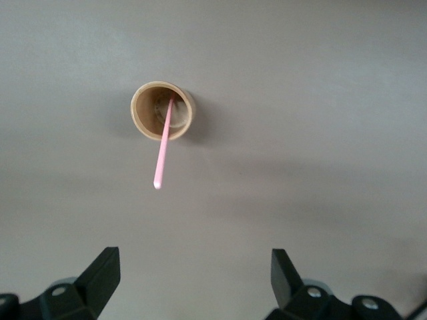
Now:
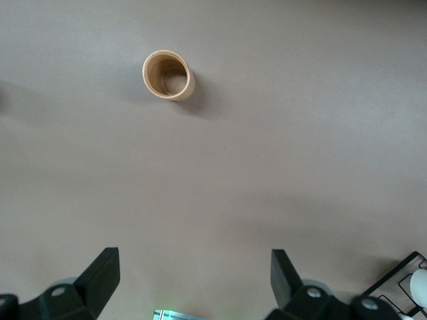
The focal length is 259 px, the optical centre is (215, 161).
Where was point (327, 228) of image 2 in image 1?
[363, 248]
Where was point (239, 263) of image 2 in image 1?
[267, 295]
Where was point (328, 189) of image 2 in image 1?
[362, 204]
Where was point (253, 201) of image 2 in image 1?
[277, 228]
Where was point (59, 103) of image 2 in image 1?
[39, 141]
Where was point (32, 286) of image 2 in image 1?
out of view
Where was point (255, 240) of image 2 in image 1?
hidden
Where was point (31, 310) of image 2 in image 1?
on the gripper
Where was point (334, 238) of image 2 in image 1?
[372, 257]
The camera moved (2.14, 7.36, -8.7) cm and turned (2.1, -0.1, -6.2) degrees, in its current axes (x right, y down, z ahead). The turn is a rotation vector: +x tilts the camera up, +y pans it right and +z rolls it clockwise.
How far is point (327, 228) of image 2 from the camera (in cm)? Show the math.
In image 1: (363, 248)
Lens distortion: small
Corrected for the turn = (363, 248) rotated by (-2.1, 0.1, 6.2) degrees = (355, 275)
Parallax in y = 275 - 228 = 47 px
Pixels from centre = 275 - 161 = 114 px
Depth = (focal length · move down - pixels from centre · move ahead) / parallax = (259 · 7.36 - 114 · (-8.7)) / 47 = (1906.24 - (-991.8)) / 47 = 2898.04 / 47 = 61.7 cm
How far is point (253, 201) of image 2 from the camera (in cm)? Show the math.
In image 1: (277, 228)
Lens distortion: small
Corrected for the turn = (277, 228) rotated by (-2.1, 0.1, 6.2) degrees = (270, 245)
Parallax in y = 245 - 201 = 44 px
Pixels from centre = 245 - 161 = 84 px
Depth = (focal length · move down - pixels from centre · move ahead) / parallax = (259 · 7.36 - 84 · (-8.7)) / 44 = (1906.24 - (-730.8)) / 44 = 2637.04 / 44 = 59.9 cm
